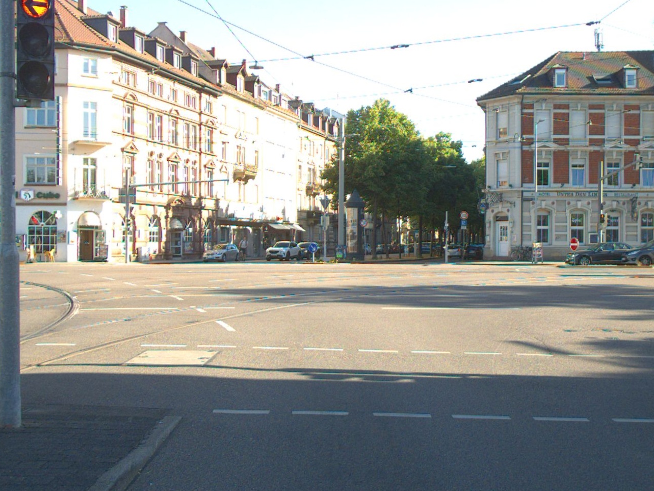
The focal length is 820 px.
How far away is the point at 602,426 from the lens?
22.2 ft

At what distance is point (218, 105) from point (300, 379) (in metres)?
70.4

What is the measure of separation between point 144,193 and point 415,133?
23351 mm

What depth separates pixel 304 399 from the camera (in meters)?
7.57

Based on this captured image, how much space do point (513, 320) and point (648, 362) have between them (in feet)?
14.7

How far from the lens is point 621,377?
8.96 m

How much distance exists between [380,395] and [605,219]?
48.0m

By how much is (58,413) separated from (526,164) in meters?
53.6

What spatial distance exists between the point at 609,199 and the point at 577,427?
54.0 m

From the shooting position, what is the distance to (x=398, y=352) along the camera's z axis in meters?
10.6

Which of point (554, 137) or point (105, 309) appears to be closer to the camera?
point (105, 309)

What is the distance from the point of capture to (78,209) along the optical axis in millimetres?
57775

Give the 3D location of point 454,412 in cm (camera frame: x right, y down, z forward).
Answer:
(111, 138, 716)

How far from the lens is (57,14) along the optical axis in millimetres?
6199

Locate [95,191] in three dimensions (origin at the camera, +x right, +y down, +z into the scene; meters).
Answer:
(-16.18, -3.60, 57.99)

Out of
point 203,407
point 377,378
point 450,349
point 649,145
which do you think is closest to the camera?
point 203,407

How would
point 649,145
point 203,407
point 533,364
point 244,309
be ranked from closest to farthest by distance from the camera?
point 203,407 < point 533,364 < point 244,309 < point 649,145

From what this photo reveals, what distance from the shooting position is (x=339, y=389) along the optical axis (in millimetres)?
8106

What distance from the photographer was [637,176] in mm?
57390

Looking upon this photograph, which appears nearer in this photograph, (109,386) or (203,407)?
(203,407)

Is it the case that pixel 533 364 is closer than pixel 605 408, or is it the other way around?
pixel 605 408

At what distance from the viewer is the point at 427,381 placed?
864 centimetres

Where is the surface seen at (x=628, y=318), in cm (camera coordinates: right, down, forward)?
(552, 128, 1497)
